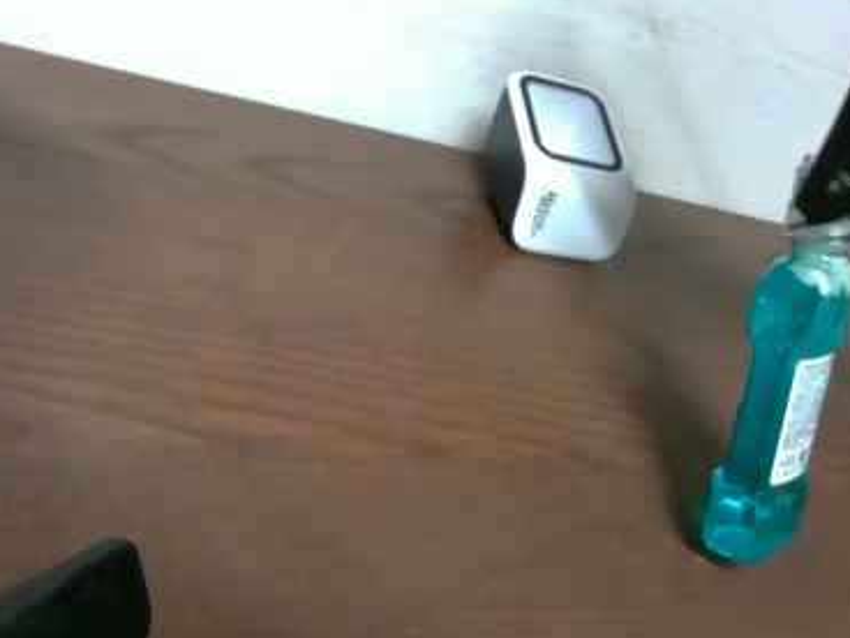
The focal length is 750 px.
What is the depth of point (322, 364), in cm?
35.5
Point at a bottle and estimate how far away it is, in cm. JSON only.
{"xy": [802, 310], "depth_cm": 30.2}
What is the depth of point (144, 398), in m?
0.300
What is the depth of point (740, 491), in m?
0.330
